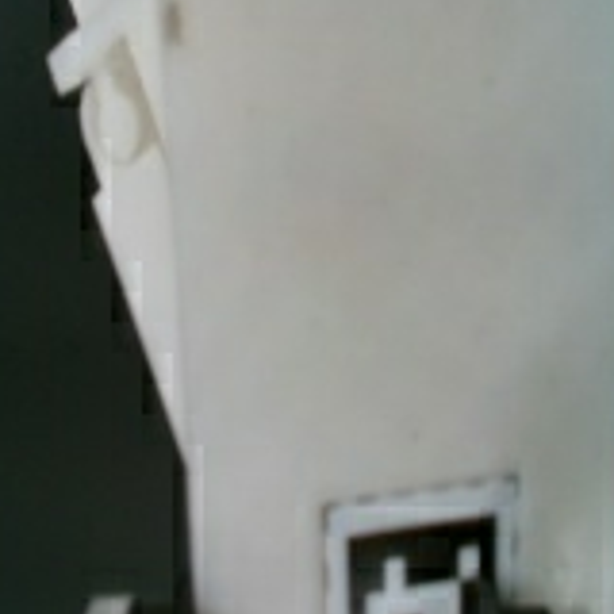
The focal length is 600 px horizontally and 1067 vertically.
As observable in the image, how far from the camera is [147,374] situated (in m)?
0.249

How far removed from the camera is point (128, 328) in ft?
0.806

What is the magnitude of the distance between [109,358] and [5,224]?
49 millimetres

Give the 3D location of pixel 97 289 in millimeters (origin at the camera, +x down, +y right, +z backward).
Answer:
(-4, -84, -242)

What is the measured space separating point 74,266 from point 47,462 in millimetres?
51

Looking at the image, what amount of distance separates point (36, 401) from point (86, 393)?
0.020 meters

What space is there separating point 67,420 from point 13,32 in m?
0.088

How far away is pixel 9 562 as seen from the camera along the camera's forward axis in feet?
0.857

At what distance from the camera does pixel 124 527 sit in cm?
26.0

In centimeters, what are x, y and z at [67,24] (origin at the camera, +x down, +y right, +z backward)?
(-5.8, -8.8, -22.3)

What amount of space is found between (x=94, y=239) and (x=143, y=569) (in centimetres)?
8.5

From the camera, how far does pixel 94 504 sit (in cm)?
25.8

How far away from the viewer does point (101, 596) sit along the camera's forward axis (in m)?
0.265

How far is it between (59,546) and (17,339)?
54 mm

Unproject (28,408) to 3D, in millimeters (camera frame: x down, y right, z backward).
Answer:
(24, -115, -250)

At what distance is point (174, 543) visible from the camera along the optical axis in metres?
0.262

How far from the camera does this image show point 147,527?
0.856 ft

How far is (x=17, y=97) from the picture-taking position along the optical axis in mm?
229
